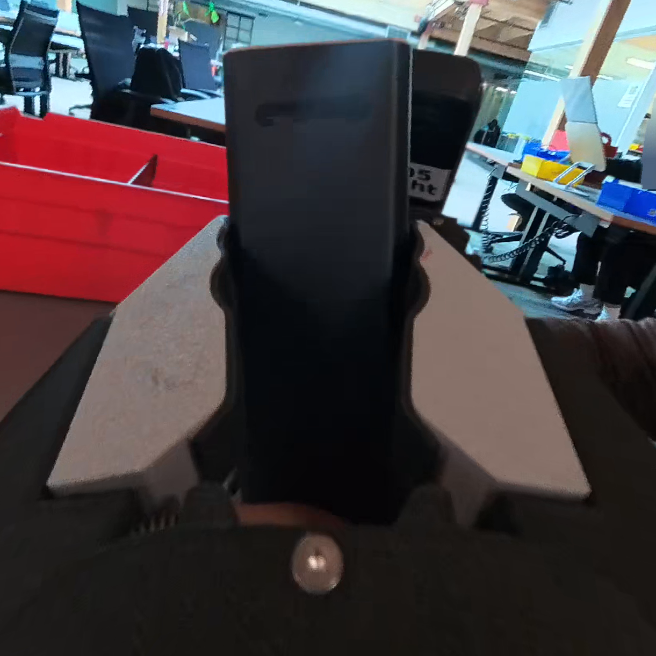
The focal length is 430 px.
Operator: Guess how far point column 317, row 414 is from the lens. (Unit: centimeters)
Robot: about 13.3 centimeters
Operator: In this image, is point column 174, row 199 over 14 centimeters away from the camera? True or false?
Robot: true
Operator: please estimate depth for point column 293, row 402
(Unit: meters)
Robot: about 0.133 meters
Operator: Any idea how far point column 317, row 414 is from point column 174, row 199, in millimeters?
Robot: about 224 millimeters
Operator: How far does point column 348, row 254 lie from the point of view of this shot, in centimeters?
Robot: about 11.5 centimeters
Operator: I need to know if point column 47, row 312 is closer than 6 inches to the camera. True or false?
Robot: false
